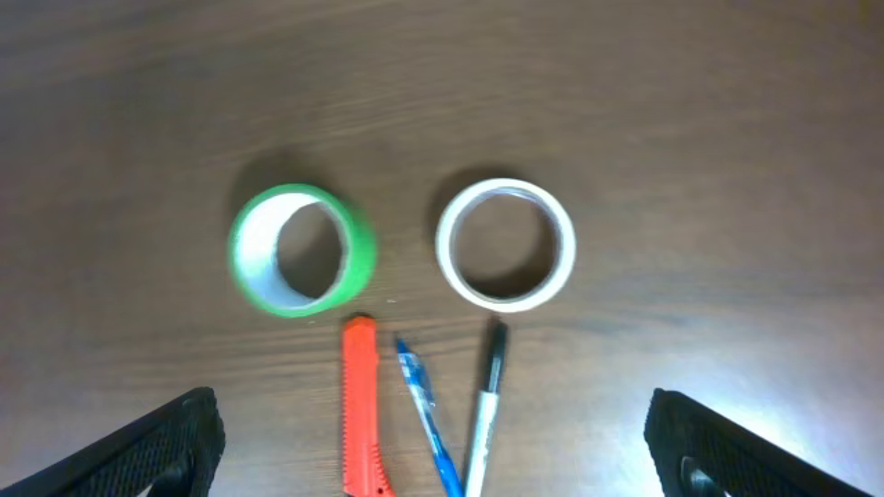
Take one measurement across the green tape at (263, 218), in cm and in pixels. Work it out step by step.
Physical span ~ 8.7 cm
Edge pixels: (280, 186), (321, 309)
Apparent span = sqrt((321 - 280)**2 + (309 - 186)**2) = 130 px
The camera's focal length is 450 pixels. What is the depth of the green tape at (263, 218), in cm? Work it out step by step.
Depth = focal length * physical span / apparent span = 450 * 8.7 / 130 = 30.1 cm
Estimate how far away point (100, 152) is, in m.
0.376
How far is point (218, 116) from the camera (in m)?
0.363
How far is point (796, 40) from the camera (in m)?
0.311
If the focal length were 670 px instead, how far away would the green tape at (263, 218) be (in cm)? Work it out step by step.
Depth = focal length * physical span / apparent span = 670 * 8.7 / 130 = 44.8 cm
